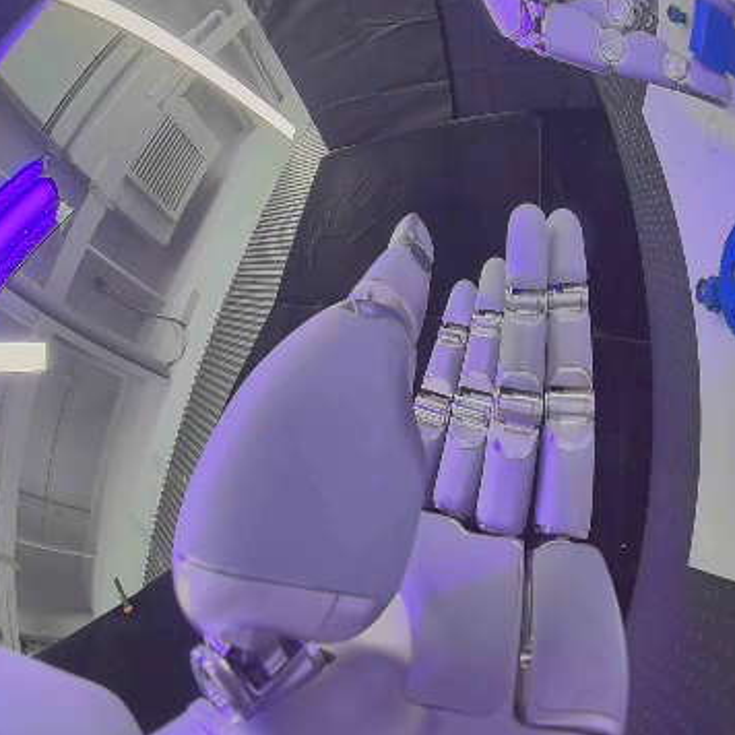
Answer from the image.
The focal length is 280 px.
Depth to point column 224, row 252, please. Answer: It's roughly 1593 mm from the lens.
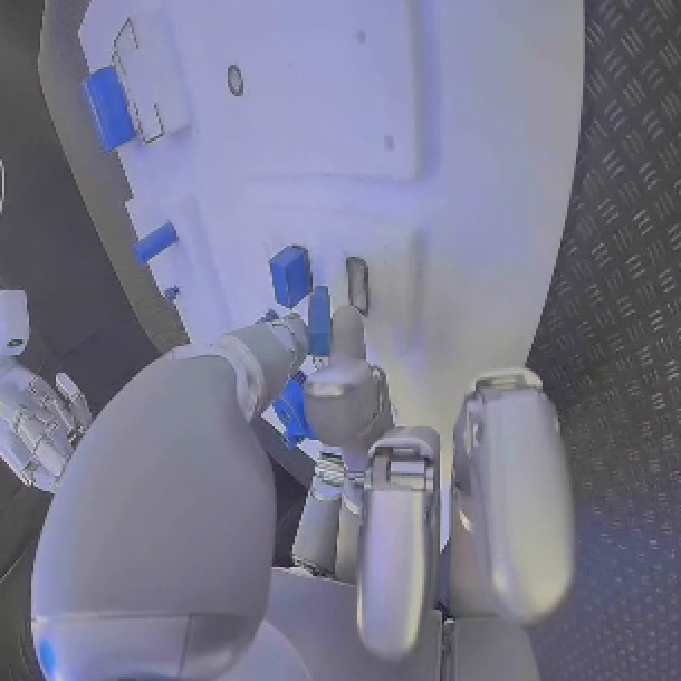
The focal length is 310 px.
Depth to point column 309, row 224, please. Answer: It's roughly 146 mm from the lens.
